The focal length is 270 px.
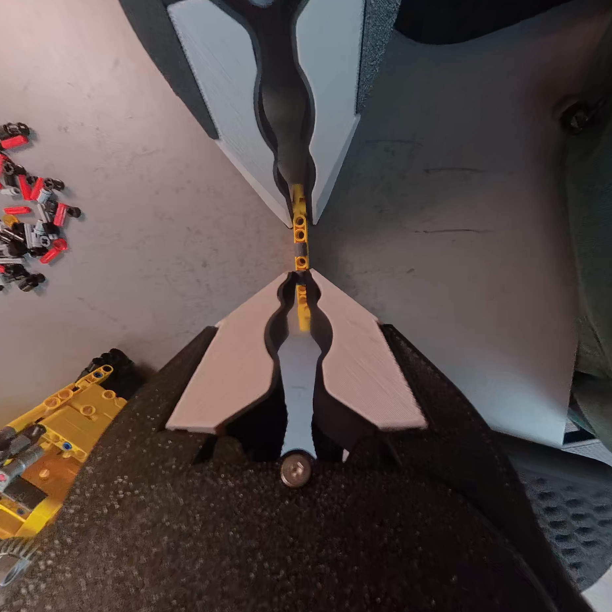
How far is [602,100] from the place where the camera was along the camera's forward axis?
0.126 m

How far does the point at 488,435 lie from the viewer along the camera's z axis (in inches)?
2.49

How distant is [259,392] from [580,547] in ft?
1.025

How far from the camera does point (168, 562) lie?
4.1cm

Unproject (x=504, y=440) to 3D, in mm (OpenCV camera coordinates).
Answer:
(150, 101, 203)

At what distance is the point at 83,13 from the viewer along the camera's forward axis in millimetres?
153

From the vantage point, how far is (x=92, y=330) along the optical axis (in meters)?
0.207

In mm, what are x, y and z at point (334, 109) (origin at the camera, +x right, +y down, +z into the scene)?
(12, -83, 111)

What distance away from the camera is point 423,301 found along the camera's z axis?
7.40 inches

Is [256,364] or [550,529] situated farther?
[550,529]

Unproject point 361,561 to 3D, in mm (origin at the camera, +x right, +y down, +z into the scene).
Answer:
(9, 40, 42)

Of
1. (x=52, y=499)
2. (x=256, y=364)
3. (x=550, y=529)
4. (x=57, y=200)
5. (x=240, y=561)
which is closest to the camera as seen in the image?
(x=240, y=561)

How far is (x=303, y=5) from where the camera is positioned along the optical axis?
0.086 meters

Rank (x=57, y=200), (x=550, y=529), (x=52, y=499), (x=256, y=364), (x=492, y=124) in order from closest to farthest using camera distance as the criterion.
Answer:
(x=256, y=364) < (x=52, y=499) < (x=492, y=124) < (x=57, y=200) < (x=550, y=529)

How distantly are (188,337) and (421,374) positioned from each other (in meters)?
0.177

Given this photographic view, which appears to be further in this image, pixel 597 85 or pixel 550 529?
pixel 550 529

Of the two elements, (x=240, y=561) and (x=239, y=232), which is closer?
(x=240, y=561)

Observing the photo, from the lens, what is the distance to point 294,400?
21.3 cm

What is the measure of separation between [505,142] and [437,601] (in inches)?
8.36

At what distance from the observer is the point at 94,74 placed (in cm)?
16.1

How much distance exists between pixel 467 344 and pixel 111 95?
0.290 m

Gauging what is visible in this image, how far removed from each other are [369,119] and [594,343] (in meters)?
0.202

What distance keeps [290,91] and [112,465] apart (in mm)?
196
